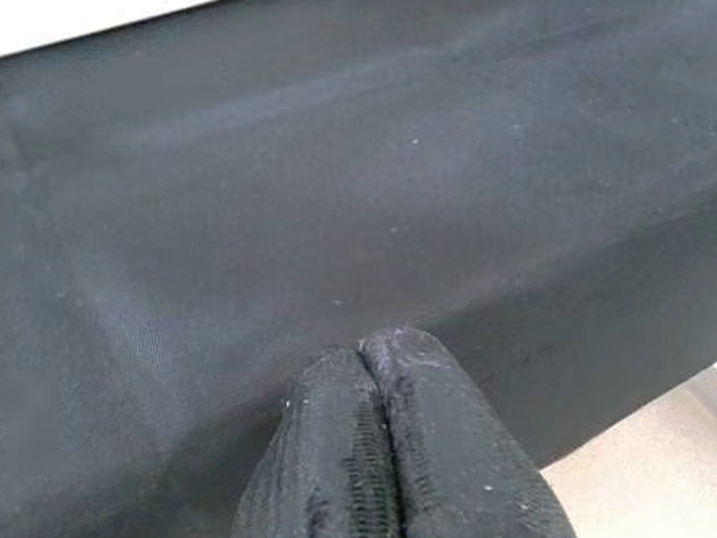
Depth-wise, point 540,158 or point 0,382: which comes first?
Going with point 0,382.
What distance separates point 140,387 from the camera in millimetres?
Its depth is about 120 millimetres.
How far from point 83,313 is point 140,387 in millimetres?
That's roughly 21 millimetres.
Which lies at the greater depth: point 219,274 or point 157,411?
Farther: point 219,274
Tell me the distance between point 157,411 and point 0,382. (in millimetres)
I get 31 millimetres.
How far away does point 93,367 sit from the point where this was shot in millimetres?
That's 121 millimetres.
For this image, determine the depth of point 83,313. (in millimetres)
I'd say 129 millimetres.
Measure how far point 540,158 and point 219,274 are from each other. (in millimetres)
Looks like 88 millimetres.
